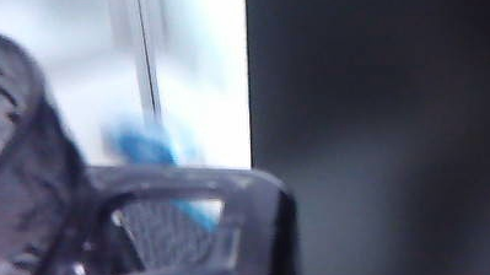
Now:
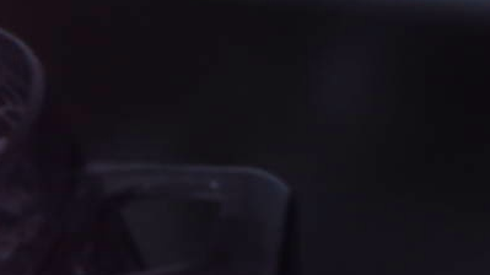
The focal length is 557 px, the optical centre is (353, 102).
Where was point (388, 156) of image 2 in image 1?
out of view
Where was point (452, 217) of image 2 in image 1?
out of view
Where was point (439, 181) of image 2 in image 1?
out of view
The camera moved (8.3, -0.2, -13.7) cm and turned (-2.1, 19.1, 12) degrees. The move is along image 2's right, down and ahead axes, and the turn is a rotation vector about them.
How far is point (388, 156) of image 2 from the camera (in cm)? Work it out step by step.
Match in image 1: out of view, so can't triangulate
Depth ≈ 29.8 cm
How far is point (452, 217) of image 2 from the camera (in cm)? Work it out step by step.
Match in image 1: out of view, so can't triangulate
Depth ≈ 30.0 cm
